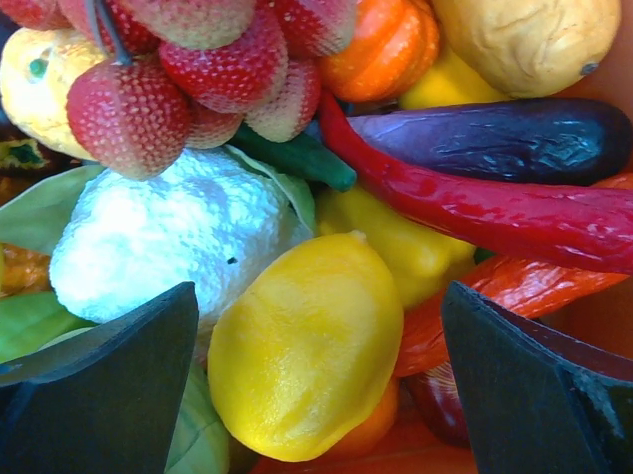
How far off is the yellow fruit at 303,349 from the hand's fingertips? The fingertips are 0.02 m from the yellow fruit at 303,349.
